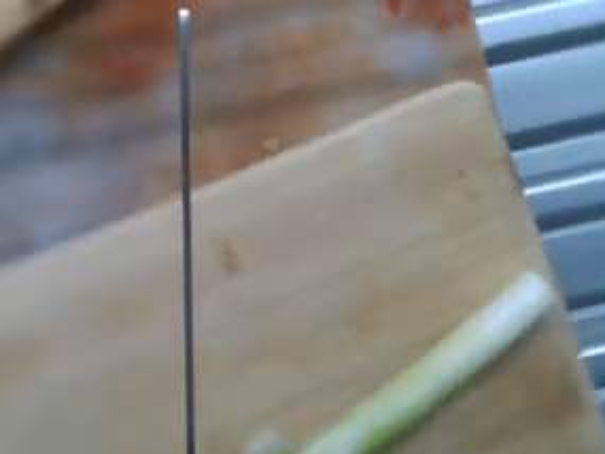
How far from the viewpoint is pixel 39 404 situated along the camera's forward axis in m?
0.387

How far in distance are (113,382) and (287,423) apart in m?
0.077

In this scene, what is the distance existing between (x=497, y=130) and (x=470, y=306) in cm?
7.7

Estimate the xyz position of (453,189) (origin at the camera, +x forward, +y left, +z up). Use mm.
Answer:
(422, -65, 16)

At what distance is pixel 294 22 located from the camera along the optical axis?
16.49 inches

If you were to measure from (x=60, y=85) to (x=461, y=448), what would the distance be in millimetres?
236

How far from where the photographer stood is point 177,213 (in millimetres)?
397

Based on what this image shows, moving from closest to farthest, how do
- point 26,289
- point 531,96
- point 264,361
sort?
point 26,289 < point 264,361 < point 531,96

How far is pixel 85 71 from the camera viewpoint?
15.72 inches

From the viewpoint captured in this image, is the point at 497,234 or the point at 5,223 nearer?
the point at 5,223

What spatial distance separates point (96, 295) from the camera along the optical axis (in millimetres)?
390

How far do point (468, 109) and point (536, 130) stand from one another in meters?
0.046

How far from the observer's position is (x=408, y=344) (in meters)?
0.423

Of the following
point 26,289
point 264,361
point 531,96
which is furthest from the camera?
point 531,96

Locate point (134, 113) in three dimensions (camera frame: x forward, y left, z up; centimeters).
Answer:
(40.6, 7.2, 4.9)

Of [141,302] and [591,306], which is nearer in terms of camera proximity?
[141,302]

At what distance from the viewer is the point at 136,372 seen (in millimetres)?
396

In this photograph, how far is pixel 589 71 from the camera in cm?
45.4

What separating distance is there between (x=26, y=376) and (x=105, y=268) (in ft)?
0.180

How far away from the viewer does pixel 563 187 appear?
45.4cm

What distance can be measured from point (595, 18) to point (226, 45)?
171mm

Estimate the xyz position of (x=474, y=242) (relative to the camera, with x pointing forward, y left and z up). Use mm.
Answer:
(427, -74, -7)

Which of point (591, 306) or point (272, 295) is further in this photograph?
point (591, 306)
